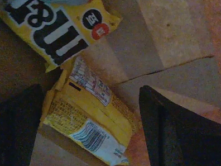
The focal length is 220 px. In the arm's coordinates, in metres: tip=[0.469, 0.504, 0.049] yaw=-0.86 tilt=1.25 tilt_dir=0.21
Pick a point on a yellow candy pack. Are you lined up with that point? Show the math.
Yellow candy pack: at (89, 117)
Where the gripper would land if it went straight down: (82, 86)
Gap right in the image ≈ 0.008 m
Gap up in the image ≈ -0.023 m
Image right, in the arm's axes = (cos(yaw), sin(yaw)) = (cos(-0.86), sin(-0.86)) = (0.652, -0.758)
Image up, in the arm's axes = (-sin(yaw), cos(yaw)) = (0.758, 0.652)
Move = gap right × image right + gap up × image up = 0.008 × (0.652, -0.758) + (-0.023) × (0.758, 0.652) = (-0.012, -0.021) m
Goal = tip + move = (0.469, 0.504) + (-0.012, -0.021) = (0.457, 0.483) m
Distance to move = √((-0.012)² + (-0.021)²) = 0.024 m
Lined up (within 0.02 m)? 0.024 ≥ 0.02, so no
